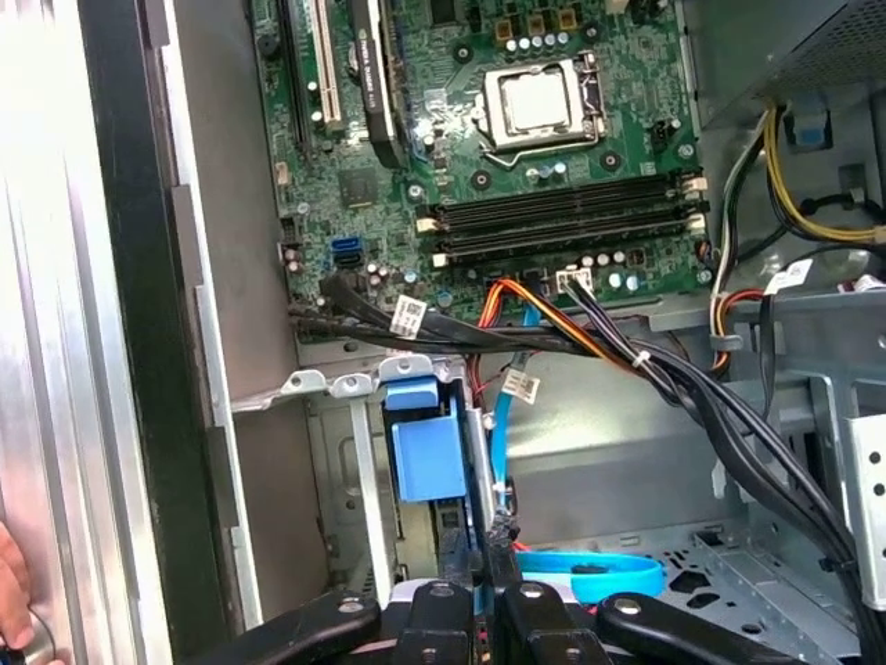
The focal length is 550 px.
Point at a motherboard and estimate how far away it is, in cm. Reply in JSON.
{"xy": [463, 144], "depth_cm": 31.9}
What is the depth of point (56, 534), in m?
0.349
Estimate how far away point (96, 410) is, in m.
0.346
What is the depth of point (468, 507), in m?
0.187
